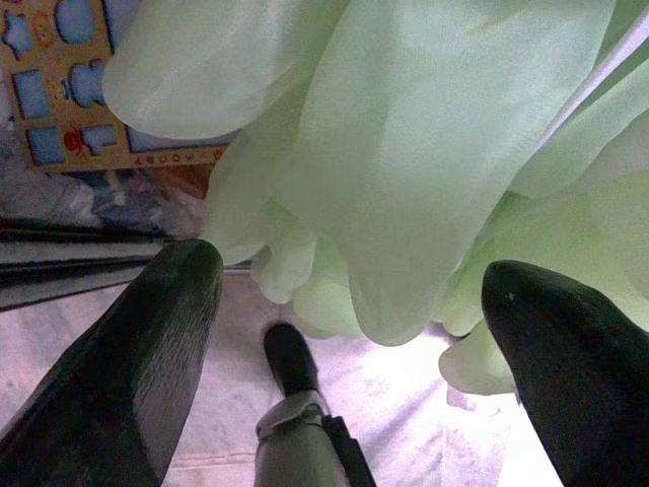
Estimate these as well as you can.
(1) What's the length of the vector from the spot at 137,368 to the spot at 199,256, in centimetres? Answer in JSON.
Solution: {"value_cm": 3}
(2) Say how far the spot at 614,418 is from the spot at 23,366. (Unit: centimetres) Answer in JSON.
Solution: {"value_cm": 83}
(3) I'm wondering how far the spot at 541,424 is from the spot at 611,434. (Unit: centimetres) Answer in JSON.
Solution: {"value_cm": 2}
